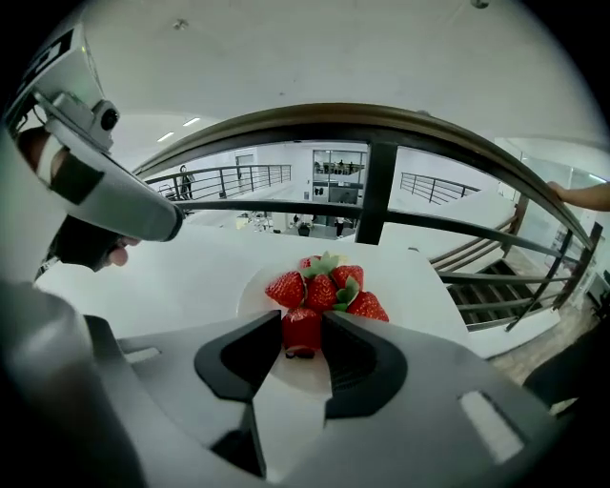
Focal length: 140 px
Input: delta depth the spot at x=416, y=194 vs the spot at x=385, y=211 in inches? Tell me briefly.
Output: Depth difference is 138.9 in.
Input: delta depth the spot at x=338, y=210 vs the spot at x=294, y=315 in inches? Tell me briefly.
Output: Depth difference is 9.2 in.
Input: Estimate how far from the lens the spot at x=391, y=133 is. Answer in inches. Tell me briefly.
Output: I'd say 8.9 in.
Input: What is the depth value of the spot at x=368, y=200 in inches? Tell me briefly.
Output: That's 11.0 in.
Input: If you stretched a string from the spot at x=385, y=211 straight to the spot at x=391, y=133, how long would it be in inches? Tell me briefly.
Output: It comes to 6.4 in.
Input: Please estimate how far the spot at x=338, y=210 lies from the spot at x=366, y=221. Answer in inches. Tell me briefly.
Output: That's roughly 2.7 in.
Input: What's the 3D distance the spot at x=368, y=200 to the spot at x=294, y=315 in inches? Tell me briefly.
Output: The distance is about 10.6 in.
